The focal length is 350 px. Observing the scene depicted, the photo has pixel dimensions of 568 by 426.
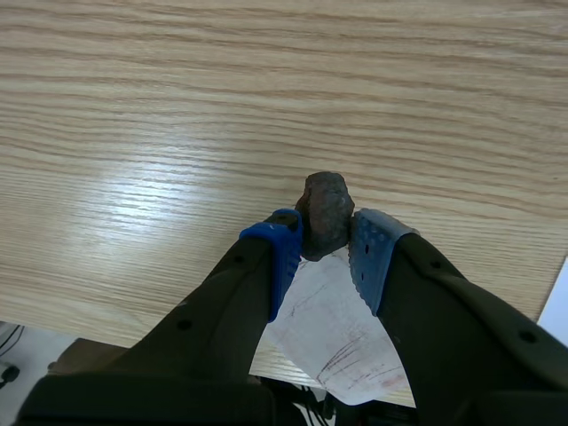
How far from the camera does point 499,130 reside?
0.380 ft

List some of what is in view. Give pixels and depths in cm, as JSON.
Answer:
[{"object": "streak plate", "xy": [333, 333], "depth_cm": 16.8}]

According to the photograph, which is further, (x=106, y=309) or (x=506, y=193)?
(x=106, y=309)

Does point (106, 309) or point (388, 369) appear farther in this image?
point (106, 309)

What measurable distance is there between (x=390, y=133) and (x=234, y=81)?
60 millimetres

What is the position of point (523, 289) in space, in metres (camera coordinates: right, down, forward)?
(0.096, 0.029, 0.141)

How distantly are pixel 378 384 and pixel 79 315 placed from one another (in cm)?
18.3

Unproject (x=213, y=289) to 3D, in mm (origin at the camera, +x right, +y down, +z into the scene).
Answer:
(-19, 18, 91)

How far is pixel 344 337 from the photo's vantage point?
16.8cm

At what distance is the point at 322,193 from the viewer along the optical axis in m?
0.140

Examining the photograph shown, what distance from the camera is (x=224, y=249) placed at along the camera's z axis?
6.54 inches

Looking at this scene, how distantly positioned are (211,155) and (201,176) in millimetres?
11

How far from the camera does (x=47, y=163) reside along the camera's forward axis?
0.166 metres

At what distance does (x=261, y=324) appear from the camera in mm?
120

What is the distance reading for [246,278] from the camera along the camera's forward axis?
0.098m

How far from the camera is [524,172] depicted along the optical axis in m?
0.120

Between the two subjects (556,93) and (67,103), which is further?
(67,103)

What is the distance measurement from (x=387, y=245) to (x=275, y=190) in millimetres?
52
